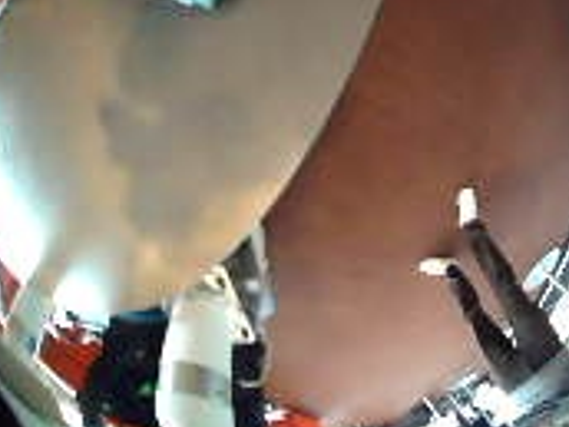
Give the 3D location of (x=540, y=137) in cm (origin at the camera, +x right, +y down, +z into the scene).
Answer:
(150.2, -39.8, 89.3)

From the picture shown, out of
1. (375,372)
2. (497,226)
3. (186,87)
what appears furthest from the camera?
(375,372)

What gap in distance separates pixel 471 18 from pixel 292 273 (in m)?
1.496

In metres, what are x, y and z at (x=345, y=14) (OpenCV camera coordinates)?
(0.033, -0.140, 0.139)

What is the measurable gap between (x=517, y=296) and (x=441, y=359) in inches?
73.92

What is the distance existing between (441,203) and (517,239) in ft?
3.164

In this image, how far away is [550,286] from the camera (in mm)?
1707

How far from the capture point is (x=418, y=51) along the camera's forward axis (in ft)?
2.412

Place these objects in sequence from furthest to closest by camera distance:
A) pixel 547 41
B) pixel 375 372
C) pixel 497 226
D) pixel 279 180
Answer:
pixel 375 372 > pixel 497 226 > pixel 547 41 > pixel 279 180

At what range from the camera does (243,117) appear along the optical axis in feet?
0.606

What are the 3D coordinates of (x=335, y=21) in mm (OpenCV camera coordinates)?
(26, -135, 142)

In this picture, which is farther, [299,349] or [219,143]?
[299,349]

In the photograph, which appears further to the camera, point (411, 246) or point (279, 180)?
point (411, 246)

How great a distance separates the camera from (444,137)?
0.929 m

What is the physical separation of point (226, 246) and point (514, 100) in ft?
4.722

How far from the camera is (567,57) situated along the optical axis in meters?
0.593

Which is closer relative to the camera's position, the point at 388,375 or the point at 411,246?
the point at 411,246

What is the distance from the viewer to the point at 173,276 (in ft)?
0.900

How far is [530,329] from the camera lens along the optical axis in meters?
0.686

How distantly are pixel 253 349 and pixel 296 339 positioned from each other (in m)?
1.036

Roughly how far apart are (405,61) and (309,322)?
152.3 cm

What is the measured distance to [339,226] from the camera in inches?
46.22

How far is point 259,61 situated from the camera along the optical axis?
0.162 meters
